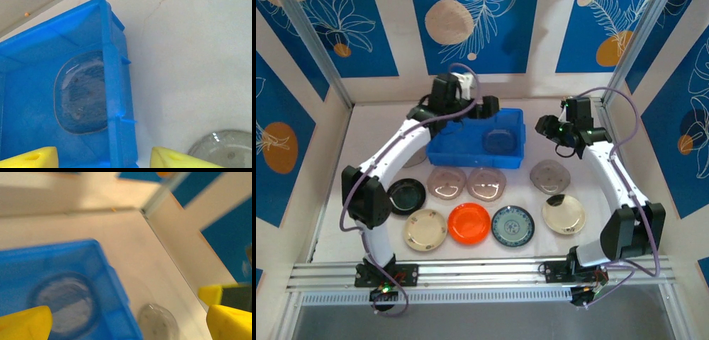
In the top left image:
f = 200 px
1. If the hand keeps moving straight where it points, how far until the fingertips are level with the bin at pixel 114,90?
14.0 cm
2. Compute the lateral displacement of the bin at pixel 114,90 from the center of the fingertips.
Right 1.3 cm
